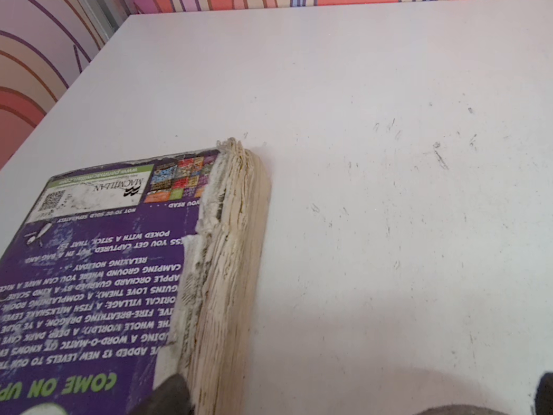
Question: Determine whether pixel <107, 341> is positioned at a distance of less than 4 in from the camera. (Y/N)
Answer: N

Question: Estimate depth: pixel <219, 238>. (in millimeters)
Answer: I'd estimate 181 mm.

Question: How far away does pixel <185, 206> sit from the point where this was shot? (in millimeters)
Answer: Roughly 198 mm.

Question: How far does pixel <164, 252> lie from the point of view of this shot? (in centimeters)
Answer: It's 18.6 cm away.

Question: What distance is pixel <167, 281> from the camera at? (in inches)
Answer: Around 6.9 in.

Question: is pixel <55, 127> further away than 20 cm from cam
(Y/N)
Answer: Y

